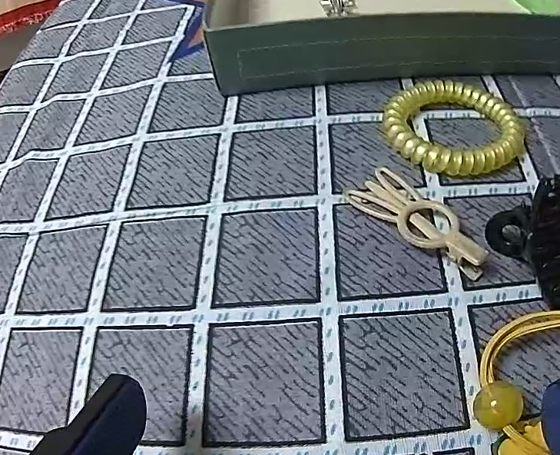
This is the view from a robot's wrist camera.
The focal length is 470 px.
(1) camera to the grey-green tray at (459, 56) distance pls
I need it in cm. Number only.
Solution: 19.1
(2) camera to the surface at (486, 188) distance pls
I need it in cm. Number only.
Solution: 16.0
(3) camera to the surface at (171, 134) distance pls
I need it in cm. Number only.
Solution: 19.8
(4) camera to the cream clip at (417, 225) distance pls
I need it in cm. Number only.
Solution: 15.1
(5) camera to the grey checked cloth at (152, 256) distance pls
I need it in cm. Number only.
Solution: 16.1
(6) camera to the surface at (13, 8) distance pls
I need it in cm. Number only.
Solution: 94.8
